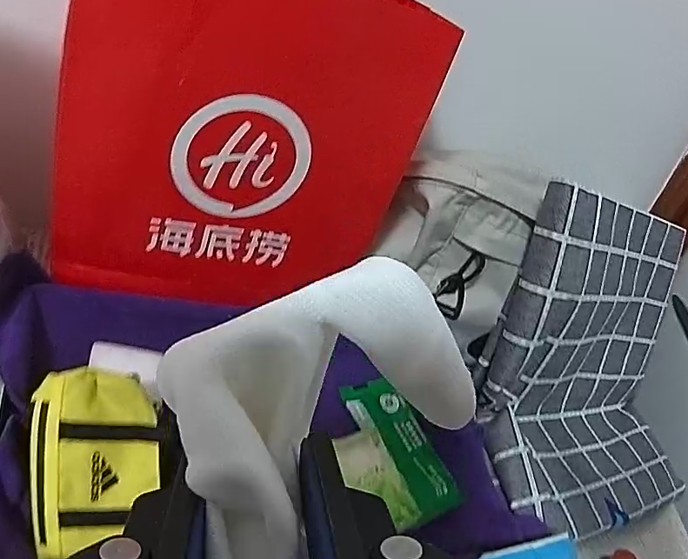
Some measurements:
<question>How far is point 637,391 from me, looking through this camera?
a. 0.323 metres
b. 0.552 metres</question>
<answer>b. 0.552 metres</answer>
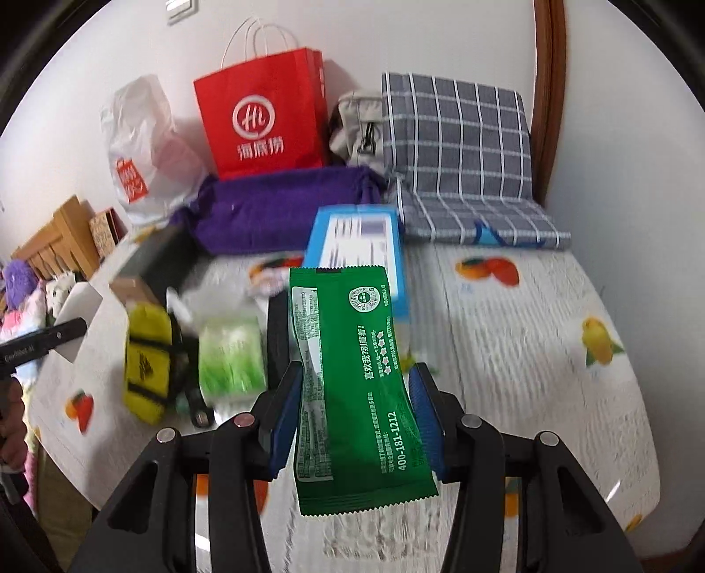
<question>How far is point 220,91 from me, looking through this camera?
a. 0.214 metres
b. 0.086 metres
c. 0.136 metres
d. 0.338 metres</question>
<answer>d. 0.338 metres</answer>
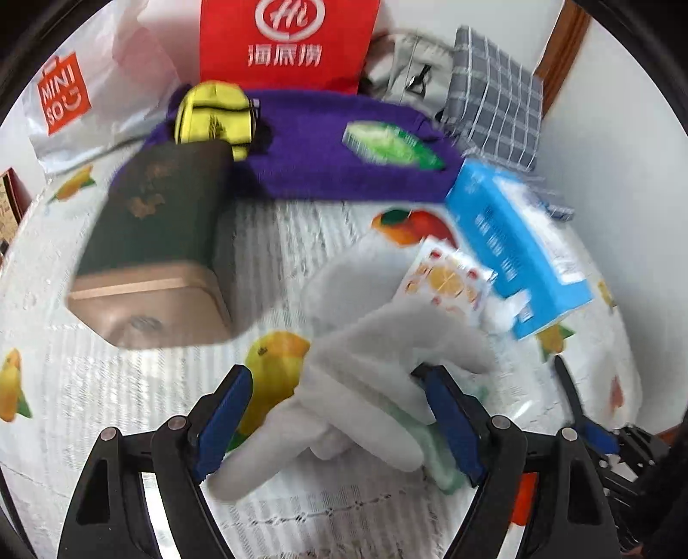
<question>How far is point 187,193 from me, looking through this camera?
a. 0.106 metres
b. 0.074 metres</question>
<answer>a. 0.106 metres</answer>
